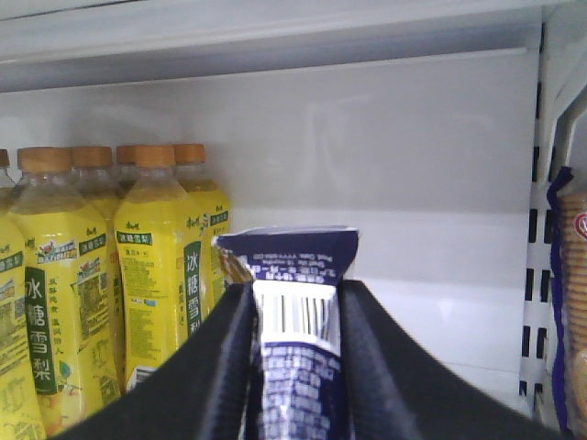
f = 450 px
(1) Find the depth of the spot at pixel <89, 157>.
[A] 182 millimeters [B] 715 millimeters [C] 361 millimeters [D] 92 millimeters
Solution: C
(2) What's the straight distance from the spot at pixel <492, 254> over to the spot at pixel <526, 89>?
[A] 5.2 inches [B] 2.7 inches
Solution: A
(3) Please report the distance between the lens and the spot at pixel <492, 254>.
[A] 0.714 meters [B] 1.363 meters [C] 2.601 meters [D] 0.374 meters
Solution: D
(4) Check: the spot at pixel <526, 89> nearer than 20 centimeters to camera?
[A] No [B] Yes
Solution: A
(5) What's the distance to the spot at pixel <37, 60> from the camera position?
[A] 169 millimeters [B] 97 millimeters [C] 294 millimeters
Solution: C
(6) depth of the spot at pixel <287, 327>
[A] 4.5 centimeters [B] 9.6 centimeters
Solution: B
